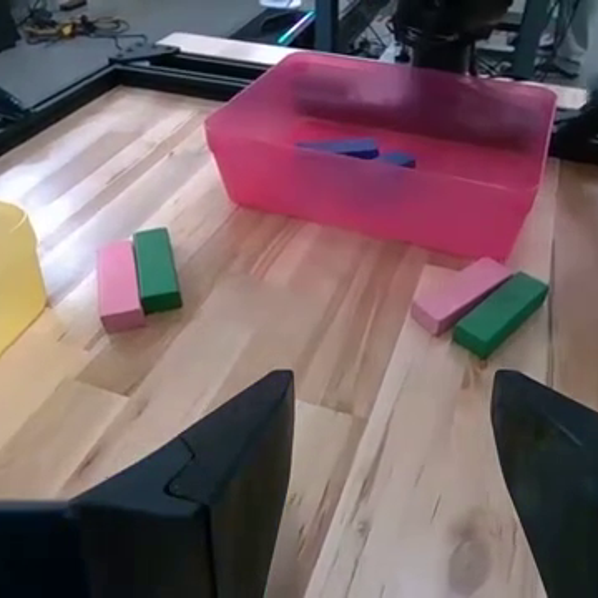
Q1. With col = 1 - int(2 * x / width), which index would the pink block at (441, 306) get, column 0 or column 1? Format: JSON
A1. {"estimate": "column 0"}

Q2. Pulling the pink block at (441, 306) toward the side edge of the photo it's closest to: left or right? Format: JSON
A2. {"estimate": "right"}

